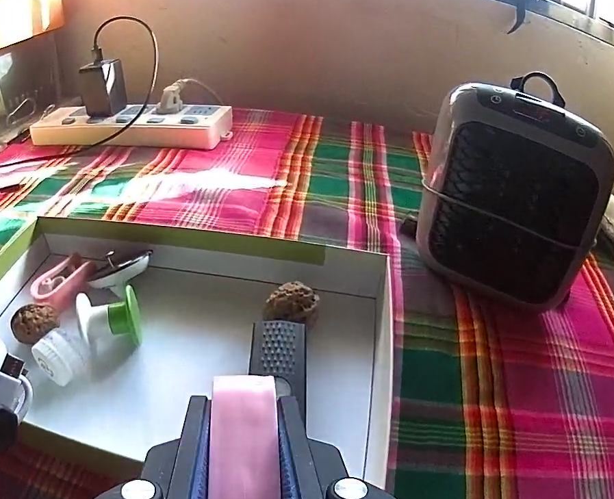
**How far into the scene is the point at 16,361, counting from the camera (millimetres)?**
123 millimetres or so.

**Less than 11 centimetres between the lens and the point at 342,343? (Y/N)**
N

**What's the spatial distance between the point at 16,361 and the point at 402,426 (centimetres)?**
Looks like 17.6 centimetres.

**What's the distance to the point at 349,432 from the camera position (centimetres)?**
Around 18.5 centimetres.

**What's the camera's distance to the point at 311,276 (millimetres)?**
The camera is 254 millimetres from the point at 311,276.

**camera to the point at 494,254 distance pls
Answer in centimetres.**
The camera is 24.6 centimetres from the point at 494,254.

